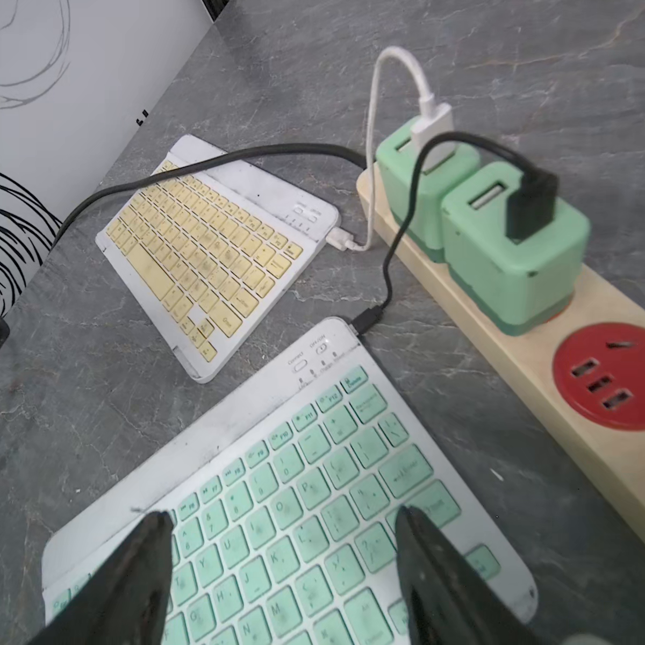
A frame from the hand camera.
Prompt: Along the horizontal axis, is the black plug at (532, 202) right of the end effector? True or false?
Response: True.

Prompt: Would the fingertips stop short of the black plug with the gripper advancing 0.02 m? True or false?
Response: True.

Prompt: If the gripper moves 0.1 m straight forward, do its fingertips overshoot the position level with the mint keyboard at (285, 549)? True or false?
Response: True.

